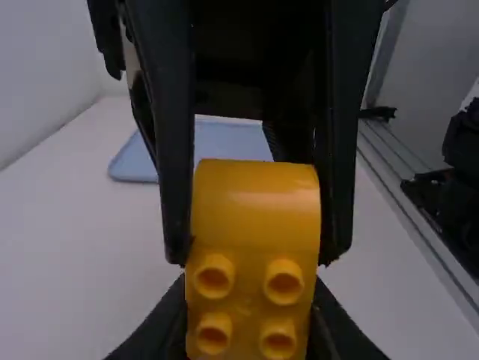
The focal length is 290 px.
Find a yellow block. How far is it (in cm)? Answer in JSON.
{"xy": [254, 202], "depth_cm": 6.9}
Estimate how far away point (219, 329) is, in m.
0.069
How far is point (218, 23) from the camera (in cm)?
9.9
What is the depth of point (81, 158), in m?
0.559
